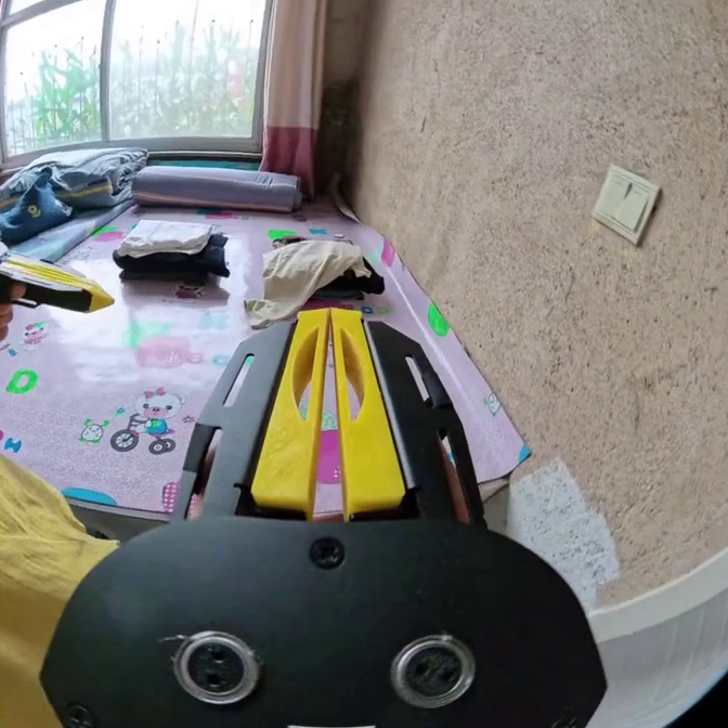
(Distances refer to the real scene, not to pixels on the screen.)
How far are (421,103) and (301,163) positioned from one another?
1021mm

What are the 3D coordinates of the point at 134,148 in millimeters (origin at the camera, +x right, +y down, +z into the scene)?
(-1449, -1337, 1253)

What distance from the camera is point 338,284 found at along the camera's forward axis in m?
1.067

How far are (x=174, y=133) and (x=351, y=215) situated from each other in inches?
59.77

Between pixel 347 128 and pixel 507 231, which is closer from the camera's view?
pixel 507 231

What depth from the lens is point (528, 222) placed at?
0.608 metres

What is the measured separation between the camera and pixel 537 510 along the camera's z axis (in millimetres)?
625

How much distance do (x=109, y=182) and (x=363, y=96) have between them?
155.1 centimetres

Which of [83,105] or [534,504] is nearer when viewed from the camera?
[534,504]

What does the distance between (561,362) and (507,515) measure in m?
0.414

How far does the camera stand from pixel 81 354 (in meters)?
0.606

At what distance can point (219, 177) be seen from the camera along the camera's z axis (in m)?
1.376

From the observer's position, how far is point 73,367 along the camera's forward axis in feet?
1.876

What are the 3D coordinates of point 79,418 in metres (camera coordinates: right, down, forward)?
(-0.635, 0.155, 0.502)

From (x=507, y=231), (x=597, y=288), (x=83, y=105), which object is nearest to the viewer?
(x=597, y=288)

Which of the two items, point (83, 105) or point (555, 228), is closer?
point (555, 228)

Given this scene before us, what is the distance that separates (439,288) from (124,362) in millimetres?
977

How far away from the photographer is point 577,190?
0.464m

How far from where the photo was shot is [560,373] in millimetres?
584

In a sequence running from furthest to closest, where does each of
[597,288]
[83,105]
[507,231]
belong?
[83,105], [507,231], [597,288]

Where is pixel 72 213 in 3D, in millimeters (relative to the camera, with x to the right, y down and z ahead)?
(-1548, -745, 997)

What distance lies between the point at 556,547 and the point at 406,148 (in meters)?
1.391

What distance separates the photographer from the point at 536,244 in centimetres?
59.9
